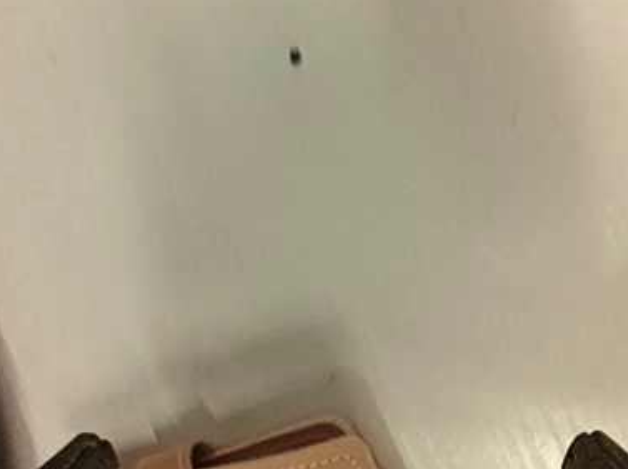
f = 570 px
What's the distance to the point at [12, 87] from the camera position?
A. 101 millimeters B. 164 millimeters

B.

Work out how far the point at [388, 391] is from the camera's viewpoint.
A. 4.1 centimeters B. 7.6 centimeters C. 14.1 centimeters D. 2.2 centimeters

C.

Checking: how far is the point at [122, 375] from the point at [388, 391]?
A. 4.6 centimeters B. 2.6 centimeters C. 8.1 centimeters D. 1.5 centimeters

C.

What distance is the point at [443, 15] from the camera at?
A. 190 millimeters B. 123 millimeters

B.

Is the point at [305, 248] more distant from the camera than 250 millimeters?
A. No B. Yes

A.

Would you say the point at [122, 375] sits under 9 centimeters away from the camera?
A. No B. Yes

A.

